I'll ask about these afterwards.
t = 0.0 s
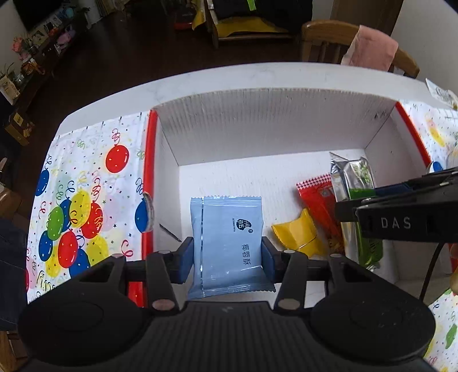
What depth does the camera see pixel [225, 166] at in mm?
271
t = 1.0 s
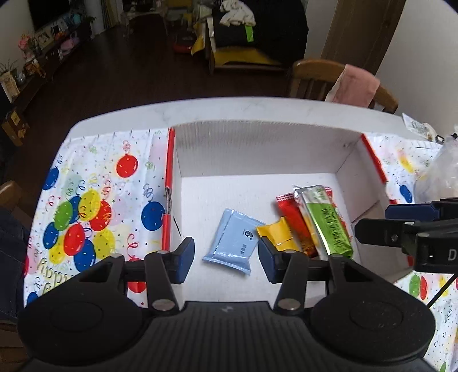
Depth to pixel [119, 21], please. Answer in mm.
2742
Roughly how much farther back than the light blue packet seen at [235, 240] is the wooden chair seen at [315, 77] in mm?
355
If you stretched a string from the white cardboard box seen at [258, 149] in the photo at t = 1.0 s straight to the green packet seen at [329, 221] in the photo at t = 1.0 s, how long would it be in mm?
139
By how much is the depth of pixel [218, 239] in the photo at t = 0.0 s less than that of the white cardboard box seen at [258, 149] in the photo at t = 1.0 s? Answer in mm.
148
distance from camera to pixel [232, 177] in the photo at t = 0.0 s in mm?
265
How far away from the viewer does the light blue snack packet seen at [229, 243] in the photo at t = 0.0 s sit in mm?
146
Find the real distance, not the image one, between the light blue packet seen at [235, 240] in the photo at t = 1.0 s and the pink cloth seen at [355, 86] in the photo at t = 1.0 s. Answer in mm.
719
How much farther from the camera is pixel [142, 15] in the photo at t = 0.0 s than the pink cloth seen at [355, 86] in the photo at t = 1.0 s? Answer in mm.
1615
